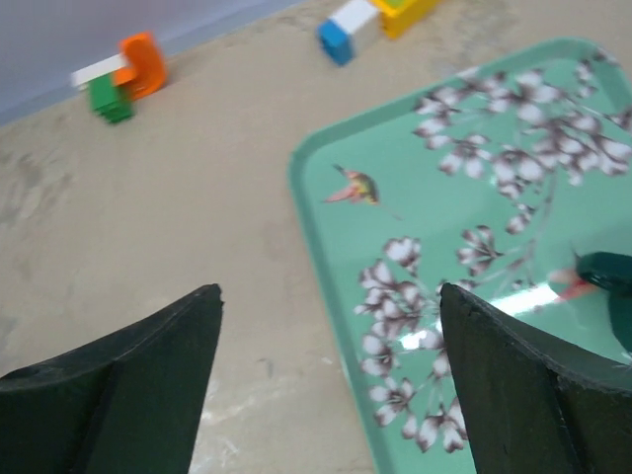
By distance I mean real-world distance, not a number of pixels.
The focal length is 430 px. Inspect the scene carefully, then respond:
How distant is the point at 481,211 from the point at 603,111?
0.461 ft

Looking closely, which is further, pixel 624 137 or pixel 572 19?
pixel 572 19

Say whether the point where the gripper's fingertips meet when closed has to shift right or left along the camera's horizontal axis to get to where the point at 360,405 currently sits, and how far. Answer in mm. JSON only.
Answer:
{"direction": "right", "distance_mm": 33}

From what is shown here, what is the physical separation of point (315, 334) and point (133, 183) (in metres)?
0.258

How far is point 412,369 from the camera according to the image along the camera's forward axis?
351 mm

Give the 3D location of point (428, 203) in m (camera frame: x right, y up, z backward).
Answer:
(0.101, 0.030, -0.382)

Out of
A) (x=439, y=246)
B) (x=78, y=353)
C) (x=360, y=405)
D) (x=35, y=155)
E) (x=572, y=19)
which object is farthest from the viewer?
(x=35, y=155)

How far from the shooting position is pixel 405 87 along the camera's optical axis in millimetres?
421

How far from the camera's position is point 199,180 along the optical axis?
0.450 meters

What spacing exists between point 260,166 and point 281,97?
0.259ft

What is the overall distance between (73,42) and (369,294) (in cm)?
43.3

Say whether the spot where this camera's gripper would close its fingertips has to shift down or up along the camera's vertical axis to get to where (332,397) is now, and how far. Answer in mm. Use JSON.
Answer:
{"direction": "down", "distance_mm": 110}

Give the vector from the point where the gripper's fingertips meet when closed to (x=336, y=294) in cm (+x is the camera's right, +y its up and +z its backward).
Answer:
(1.4, -2.3, -23.4)

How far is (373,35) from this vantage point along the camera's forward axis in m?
0.434

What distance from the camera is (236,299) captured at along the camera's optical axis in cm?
40.9

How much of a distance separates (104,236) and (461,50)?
1.354 feet

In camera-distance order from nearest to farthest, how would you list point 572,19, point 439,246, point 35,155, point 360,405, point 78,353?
point 78,353, point 360,405, point 439,246, point 572,19, point 35,155

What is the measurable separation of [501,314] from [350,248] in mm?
280

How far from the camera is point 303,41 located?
18.22 inches

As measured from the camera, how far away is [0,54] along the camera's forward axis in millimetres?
484

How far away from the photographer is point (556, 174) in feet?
1.184

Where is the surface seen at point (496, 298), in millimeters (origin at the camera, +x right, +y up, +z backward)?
(149, -51, -348)

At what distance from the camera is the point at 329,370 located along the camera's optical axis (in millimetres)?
371

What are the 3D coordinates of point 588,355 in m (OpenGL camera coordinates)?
(0.055, -0.024, -0.083)

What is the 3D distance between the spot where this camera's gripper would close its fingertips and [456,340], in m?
0.044

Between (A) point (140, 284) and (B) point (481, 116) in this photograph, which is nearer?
(B) point (481, 116)
